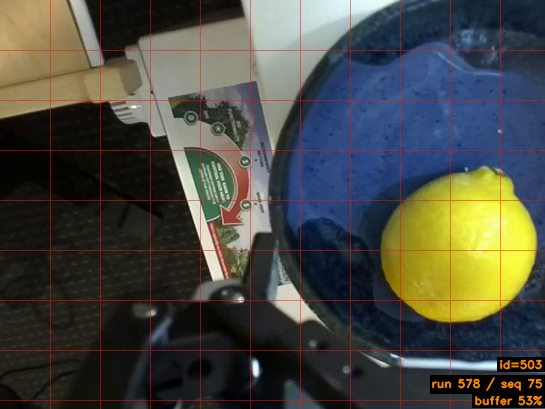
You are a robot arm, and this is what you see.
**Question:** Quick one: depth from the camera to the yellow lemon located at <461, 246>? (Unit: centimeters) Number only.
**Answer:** 22.0

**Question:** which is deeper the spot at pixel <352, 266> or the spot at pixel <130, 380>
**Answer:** spot at pixel <352, 266>

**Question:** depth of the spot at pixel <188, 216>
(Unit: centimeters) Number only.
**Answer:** 117.4

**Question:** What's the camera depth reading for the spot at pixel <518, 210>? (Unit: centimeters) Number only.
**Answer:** 22.5

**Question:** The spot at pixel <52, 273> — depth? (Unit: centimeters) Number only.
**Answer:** 125.7

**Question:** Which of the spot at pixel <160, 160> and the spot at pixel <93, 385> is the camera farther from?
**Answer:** spot at pixel <160, 160>

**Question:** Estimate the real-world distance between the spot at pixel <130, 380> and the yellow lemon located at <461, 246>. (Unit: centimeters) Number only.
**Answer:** 17.1

